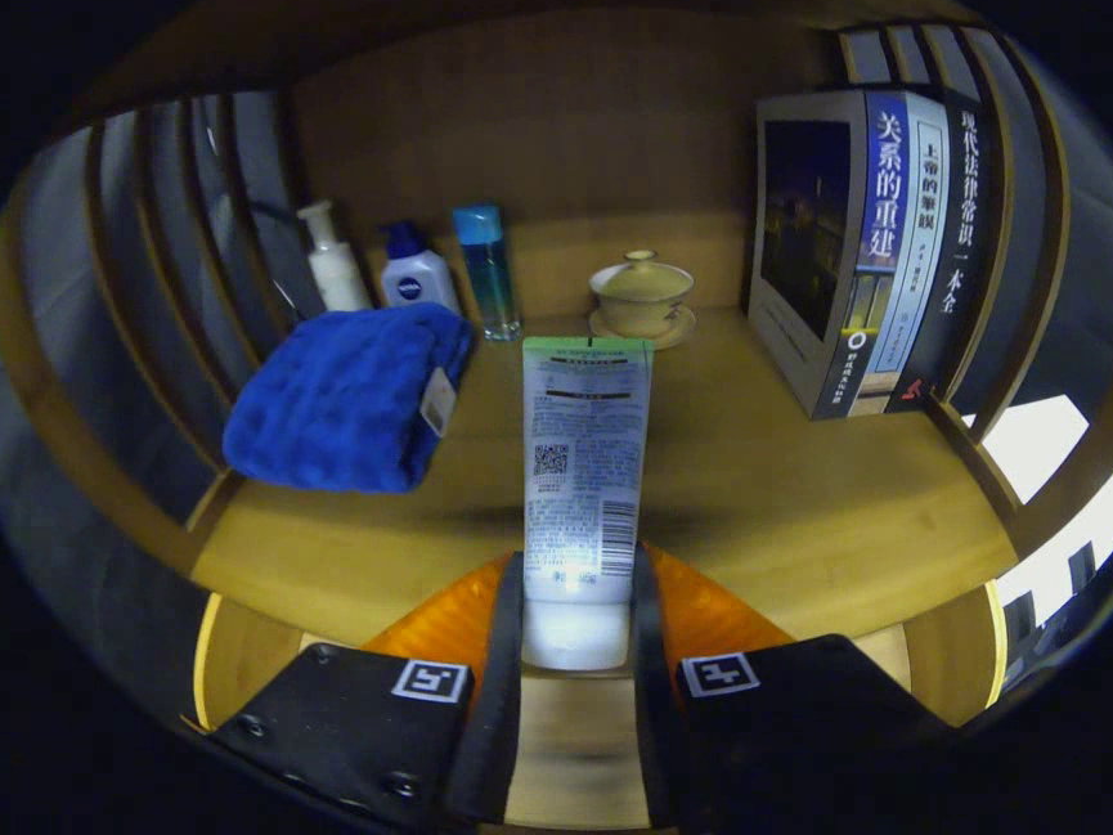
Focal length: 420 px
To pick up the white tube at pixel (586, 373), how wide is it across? 32 mm
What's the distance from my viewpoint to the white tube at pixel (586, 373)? 121 mm
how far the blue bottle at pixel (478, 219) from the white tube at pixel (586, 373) 281 mm
